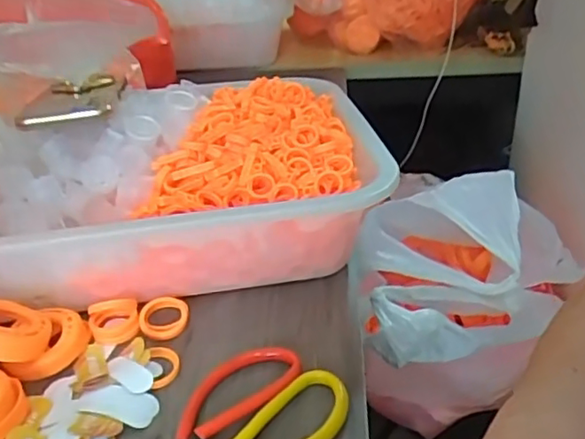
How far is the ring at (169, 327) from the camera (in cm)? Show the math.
Edges: (138, 318), (188, 318)
True span ≈ 3.7 cm
Span in the image = 188 - 138 = 50 px
Focal length ≈ 600 px
Depth = focal length * true span / span in the image = 600 * 3.7 / 50 = 44.4 cm
